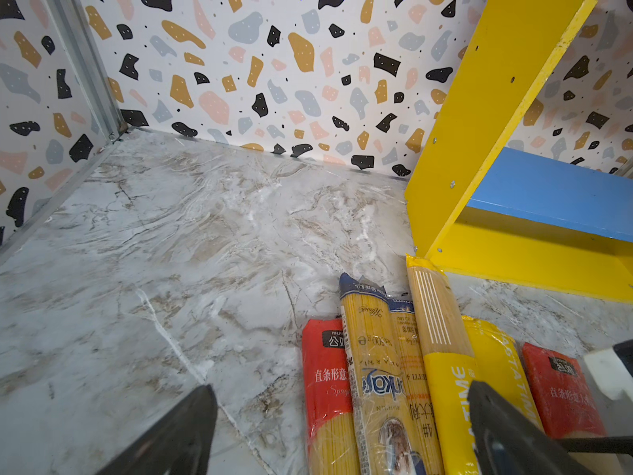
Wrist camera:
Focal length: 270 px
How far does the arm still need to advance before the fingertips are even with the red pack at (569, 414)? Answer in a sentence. In the pointing direction, the distance still to close between the jaws and the red pack at (569, 414) is 14.1 cm.
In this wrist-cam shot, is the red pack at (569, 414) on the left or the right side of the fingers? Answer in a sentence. To grasp the red pack at (569, 414), the jaws have to slide right.
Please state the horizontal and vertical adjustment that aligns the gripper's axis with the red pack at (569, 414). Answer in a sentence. To line the gripper up with the red pack at (569, 414) in its own frame, it should move 27.7 cm to the right and 22.3 cm down.
